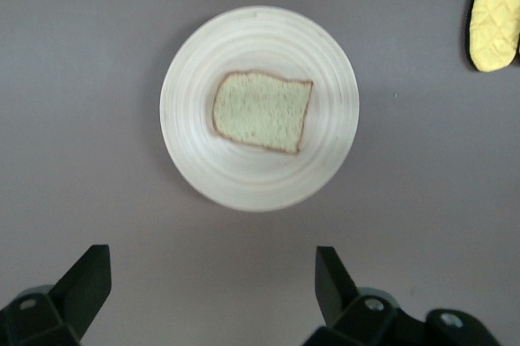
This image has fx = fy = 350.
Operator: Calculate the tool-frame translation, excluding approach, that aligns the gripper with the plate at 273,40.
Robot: right: 2.6 in and up: 6.7 in
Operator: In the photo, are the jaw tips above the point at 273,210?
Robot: no
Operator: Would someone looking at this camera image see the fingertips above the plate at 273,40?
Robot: no
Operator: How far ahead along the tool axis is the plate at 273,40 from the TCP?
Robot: 14.4 in
